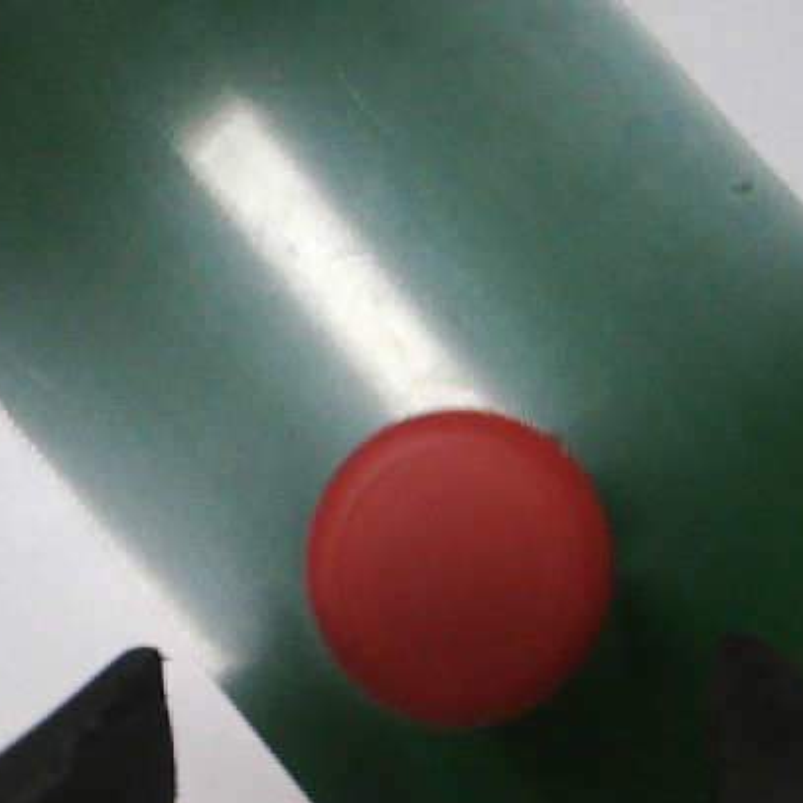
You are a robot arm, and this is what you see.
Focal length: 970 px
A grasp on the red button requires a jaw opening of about 4 centimetres.
